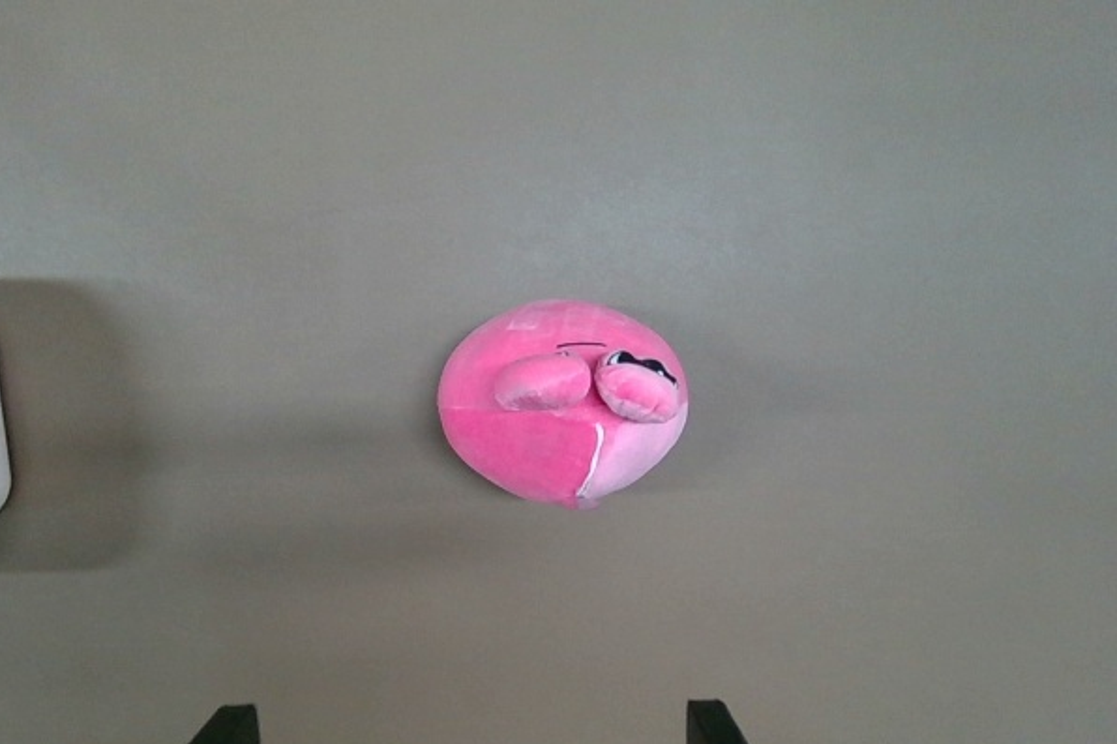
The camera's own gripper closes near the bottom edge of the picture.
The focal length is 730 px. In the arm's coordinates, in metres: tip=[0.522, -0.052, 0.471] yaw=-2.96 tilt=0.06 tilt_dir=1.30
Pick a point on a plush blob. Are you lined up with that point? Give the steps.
Plush blob: at (561, 394)
Going straight down, the gripper lands at: (515, 451)
Error right in the picture: about 0.030 m
Error up in the picture: about 0.046 m
Picture right, in the arm's axes = (cos(yaw), sin(yaw)) = (cos(-2.96), sin(-2.96)) = (-0.984, -0.181)
Picture up, in the arm's axes = (-sin(yaw), cos(yaw)) = (0.181, -0.984)
Move = error right * picture right + error up * picture up = 0.030 * (-0.984, -0.181) + 0.046 * (0.181, -0.984) = (-0.021, -0.051) m
Goal = tip + move = (0.522, -0.052) + (-0.021, -0.051) = (0.501, -0.103) m
Length of the move = sqrt((-0.021)^2 + (-0.051)^2) = 0.055 m
Lined up (within 0.02 m)? 0.055 >= 0.02, so no
